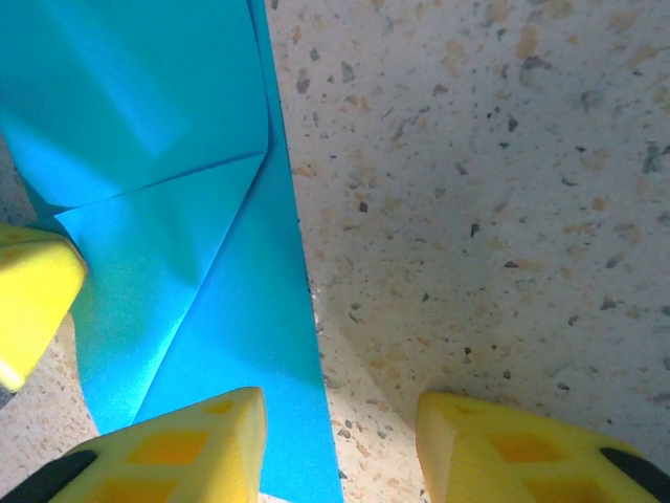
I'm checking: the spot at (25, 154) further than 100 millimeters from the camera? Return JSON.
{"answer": true}
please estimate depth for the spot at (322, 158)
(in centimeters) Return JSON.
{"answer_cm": 8.4}
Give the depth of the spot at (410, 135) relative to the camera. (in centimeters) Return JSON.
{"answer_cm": 7.5}
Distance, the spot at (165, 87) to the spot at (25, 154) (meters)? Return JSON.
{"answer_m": 0.065}
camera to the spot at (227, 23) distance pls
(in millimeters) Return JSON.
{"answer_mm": 85}
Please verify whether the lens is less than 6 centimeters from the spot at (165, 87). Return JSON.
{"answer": false}
